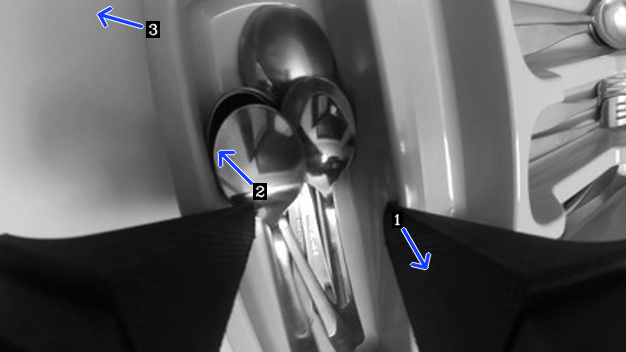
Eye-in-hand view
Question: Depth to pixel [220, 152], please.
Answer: Approx. 0.103 metres.

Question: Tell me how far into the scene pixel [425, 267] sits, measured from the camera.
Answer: Approx. 0.083 metres.

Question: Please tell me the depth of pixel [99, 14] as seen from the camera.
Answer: Approx. 0.103 metres.

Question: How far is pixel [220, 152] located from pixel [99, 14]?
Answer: Approx. 0.076 metres.

